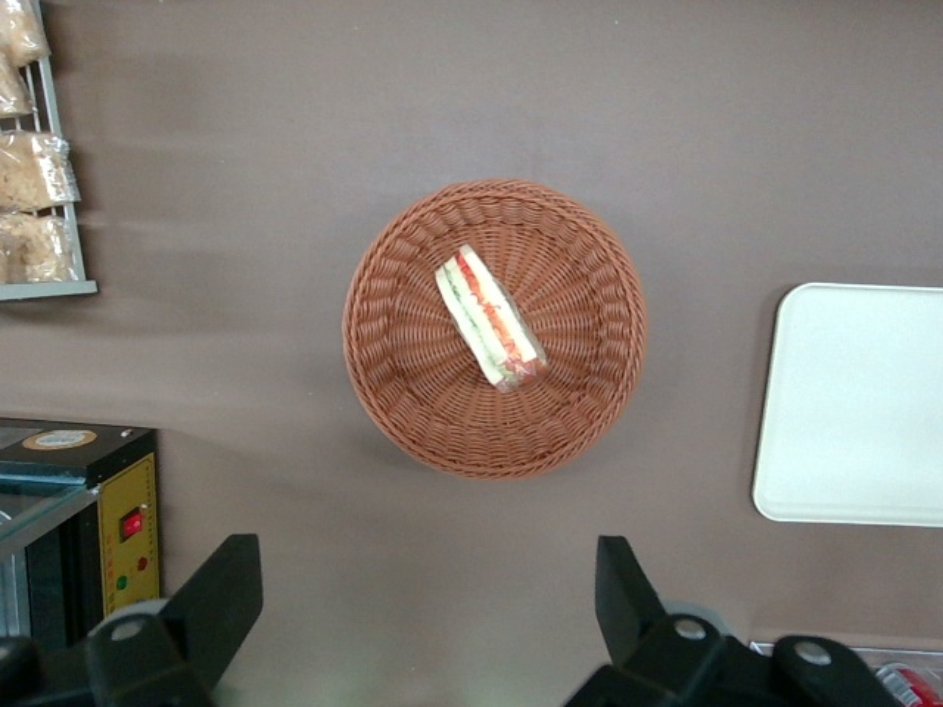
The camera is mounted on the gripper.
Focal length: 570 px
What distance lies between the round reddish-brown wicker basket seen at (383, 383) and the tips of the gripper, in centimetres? 43.1 cm.
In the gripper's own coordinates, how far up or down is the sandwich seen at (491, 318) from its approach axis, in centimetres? The TCP, moving up or down in the gripper's own frame to center on the sandwich seen at (491, 318), needs to go 3.2 cm up.
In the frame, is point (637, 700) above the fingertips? No.
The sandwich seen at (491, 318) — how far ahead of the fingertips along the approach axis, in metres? About 0.350 m along the axis.
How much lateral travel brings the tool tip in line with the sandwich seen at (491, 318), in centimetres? Looks like 2.8 cm to the right.
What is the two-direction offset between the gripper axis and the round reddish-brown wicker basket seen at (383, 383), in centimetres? Move 7.9 cm to the left and 4.1 cm down.
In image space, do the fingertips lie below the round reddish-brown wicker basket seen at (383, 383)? Yes.
